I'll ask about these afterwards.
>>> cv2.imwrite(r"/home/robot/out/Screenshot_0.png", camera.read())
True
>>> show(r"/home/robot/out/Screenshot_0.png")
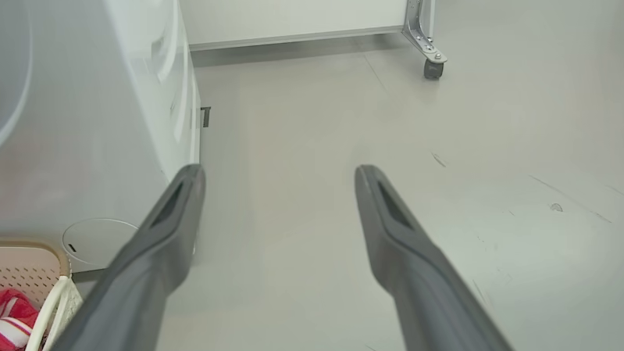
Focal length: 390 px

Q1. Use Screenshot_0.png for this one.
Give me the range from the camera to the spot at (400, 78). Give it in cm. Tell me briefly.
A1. The spot at (400, 78) is at a depth of 100.1 centimetres.

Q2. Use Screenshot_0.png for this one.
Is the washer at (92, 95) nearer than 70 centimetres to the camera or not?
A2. Yes.

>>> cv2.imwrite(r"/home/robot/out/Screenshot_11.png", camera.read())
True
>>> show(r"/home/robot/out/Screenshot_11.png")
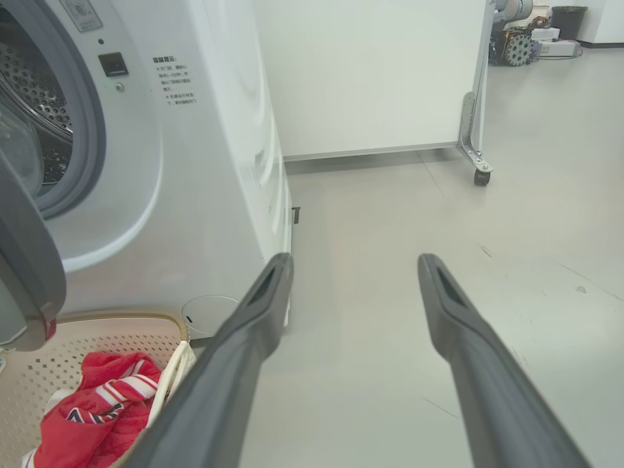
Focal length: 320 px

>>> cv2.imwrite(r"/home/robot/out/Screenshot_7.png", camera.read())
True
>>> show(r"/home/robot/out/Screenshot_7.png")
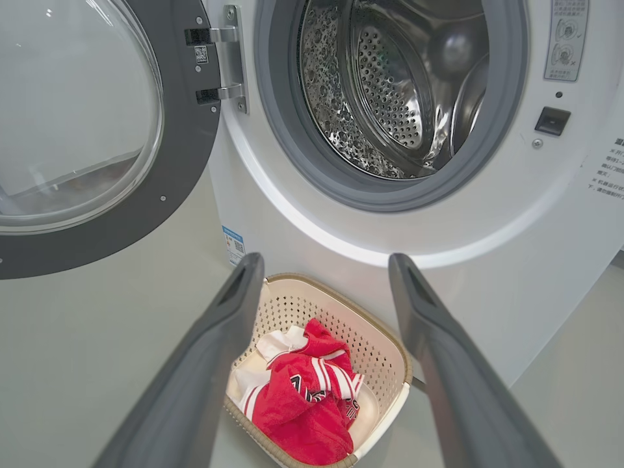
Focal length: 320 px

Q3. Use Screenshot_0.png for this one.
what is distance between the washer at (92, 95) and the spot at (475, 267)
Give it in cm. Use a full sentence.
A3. The vector from the washer at (92, 95) to the spot at (475, 267) has a length of 55.2 centimetres.

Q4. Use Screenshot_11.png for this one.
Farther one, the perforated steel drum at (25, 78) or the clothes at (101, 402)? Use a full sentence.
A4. Of the perforated steel drum at (25, 78) and the clothes at (101, 402), the more distant from the viewpoint is the perforated steel drum.

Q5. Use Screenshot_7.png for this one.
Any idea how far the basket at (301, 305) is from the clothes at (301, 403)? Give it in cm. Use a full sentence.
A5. As the crow flies, the basket at (301, 305) to the clothes at (301, 403) is 19.1 centimetres.

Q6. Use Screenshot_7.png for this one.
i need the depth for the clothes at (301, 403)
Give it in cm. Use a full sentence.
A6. The z-distance from the camera to the clothes at (301, 403) is 40.6 centimetres.

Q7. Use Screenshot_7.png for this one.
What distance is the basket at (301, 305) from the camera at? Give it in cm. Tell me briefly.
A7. The basket at (301, 305) is at a depth of 57.1 centimetres.

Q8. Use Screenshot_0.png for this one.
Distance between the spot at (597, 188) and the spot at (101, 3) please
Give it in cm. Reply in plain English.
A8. Straight-line distance, the spot at (597, 188) to the spot at (101, 3): 80.0 centimetres.

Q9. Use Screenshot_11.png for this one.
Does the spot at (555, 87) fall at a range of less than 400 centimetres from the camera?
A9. Yes.

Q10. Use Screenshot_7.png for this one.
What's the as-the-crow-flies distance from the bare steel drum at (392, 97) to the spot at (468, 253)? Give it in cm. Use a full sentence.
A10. distance from the bare steel drum at (392, 97) to the spot at (468, 253) is roughly 49.0 centimetres

